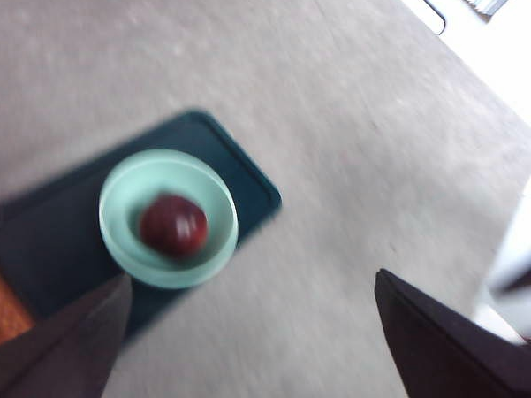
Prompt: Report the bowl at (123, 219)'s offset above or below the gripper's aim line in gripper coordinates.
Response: down by 9.0 cm

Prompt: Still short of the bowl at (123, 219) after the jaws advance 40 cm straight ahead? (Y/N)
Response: N

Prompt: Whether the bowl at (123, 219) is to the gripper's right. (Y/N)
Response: N

